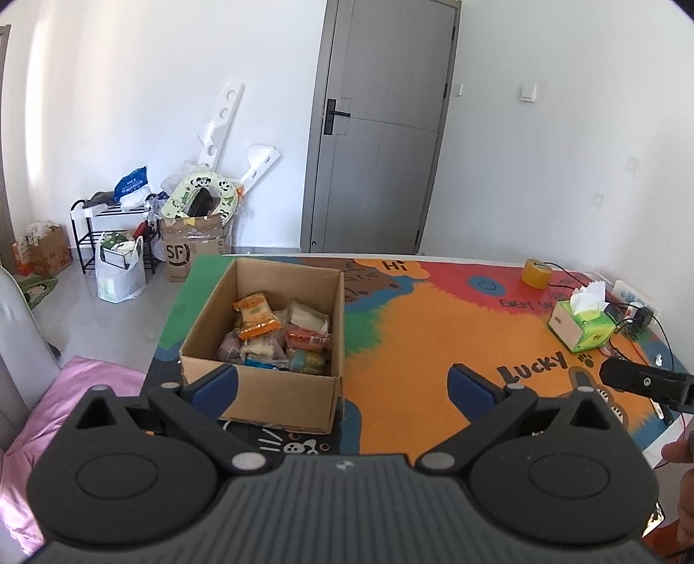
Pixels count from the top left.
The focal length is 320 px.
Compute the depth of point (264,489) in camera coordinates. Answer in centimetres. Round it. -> That's 5 cm.
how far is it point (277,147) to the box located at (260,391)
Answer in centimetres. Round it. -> Best guess: 181 cm.
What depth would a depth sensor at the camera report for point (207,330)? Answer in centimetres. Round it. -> 33 cm.
